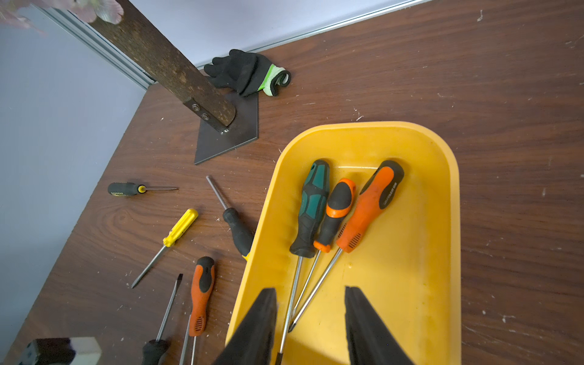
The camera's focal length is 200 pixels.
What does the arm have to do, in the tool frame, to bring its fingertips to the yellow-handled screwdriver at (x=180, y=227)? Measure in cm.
20.0cm to the left, then 12.1cm down, then 20.4cm forward
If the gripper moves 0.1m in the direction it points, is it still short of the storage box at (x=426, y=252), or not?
No
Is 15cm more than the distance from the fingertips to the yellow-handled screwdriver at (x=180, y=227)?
No
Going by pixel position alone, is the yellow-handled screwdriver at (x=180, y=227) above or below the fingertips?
Above
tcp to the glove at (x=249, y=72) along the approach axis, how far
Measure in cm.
Around 38.7cm
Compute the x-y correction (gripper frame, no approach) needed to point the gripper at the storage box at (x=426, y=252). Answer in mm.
115mm to the right, then 52mm down
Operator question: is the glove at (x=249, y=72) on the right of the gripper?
No
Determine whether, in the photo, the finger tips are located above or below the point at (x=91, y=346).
Above
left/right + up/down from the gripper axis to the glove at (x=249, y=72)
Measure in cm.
10.6cm to the left, then 9.1cm up
